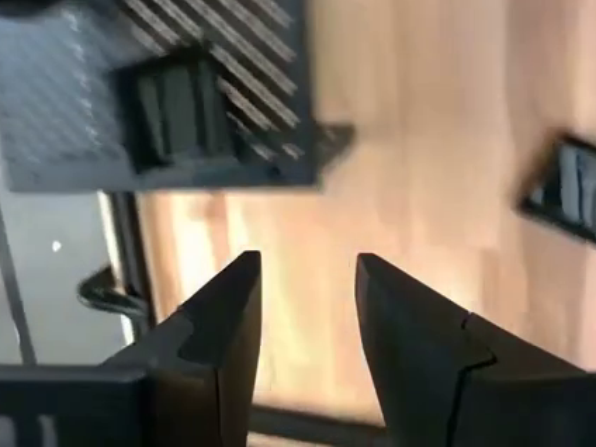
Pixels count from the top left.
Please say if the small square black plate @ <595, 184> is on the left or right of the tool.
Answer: Right
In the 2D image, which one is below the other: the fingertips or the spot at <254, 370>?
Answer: The spot at <254, 370>
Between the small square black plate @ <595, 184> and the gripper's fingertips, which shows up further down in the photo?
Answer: The gripper's fingertips
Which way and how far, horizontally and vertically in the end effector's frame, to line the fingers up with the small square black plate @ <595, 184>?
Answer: Right by 0.203m; down by 0.039m
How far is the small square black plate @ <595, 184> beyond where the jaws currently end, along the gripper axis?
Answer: About 0.190m
